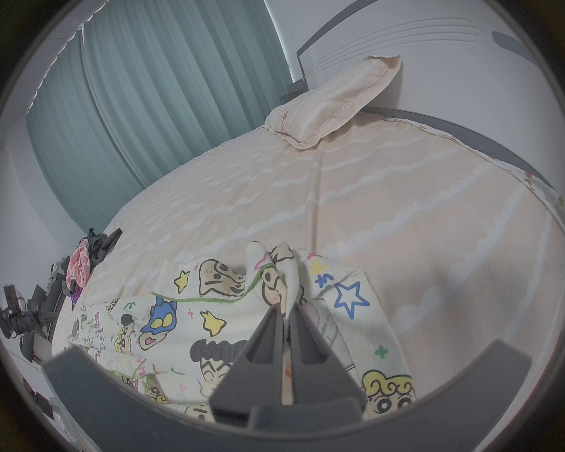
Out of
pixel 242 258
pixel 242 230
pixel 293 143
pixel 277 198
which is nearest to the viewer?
pixel 242 258

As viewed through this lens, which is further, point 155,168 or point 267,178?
point 155,168

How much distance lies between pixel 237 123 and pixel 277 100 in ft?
1.462

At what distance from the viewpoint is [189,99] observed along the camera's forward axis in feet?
3.046

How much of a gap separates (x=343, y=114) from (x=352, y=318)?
44.6 centimetres

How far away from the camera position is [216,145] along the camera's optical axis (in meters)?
1.254

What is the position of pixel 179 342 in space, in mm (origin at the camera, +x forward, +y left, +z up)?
(92, 86, -96)

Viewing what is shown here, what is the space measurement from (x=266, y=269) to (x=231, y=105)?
1.527 meters

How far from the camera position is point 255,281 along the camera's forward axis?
3.63 inches

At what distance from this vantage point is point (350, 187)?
18.6 cm

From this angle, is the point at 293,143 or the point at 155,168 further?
the point at 155,168

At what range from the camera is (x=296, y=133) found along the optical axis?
1.212ft

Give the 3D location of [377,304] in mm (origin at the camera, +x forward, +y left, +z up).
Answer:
(81, -61, -49)

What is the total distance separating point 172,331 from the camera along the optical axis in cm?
10.0

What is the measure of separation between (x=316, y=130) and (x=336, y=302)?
38.6cm

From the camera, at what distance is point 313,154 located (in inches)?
11.70

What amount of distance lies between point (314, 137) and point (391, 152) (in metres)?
0.184

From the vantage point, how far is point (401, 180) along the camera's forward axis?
166 mm

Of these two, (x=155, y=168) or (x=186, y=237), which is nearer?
(x=186, y=237)

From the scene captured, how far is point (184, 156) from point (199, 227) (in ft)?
4.689

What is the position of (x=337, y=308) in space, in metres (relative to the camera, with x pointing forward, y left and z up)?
(0.091, -0.037, -0.055)

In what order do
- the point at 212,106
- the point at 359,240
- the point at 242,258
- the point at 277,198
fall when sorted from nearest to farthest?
the point at 359,240 → the point at 242,258 → the point at 277,198 → the point at 212,106

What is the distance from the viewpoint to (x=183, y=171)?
2.432 feet
